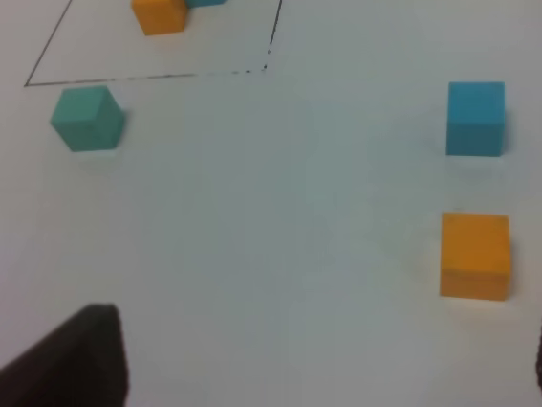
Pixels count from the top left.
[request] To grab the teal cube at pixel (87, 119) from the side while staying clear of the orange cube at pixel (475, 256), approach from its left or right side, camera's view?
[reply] Left.
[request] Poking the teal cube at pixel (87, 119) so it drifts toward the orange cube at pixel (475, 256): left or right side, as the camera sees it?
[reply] Left.
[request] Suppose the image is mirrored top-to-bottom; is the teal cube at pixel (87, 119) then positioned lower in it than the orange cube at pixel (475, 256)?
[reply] Yes.
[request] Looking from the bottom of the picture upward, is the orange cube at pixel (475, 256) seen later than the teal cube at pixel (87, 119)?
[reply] No.
